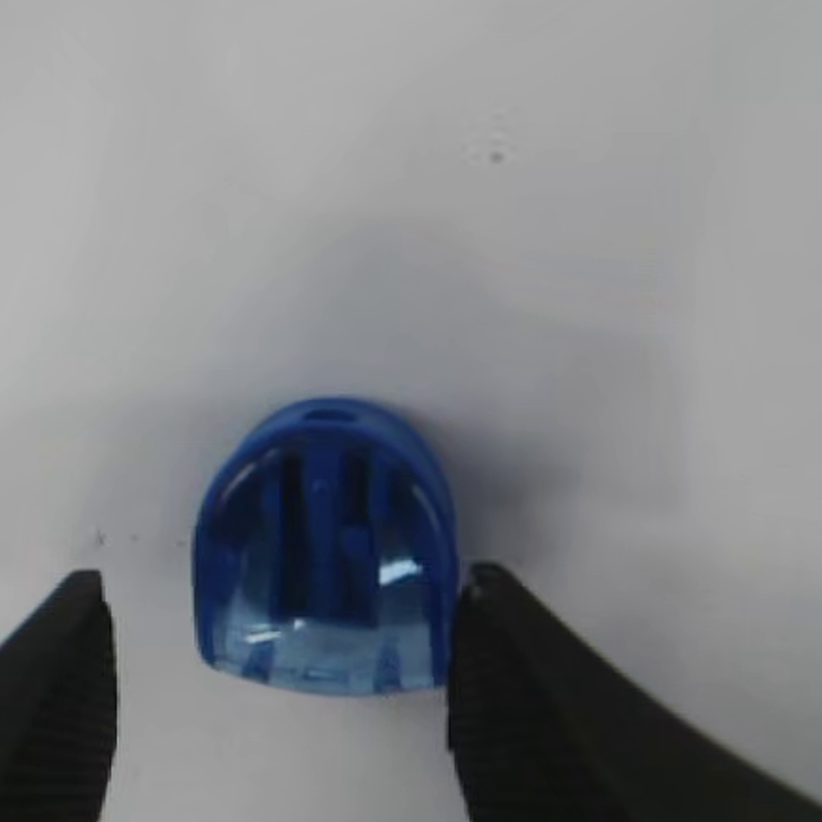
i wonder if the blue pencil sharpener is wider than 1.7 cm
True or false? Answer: True
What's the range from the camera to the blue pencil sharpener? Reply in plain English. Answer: 12.7 cm from the camera.
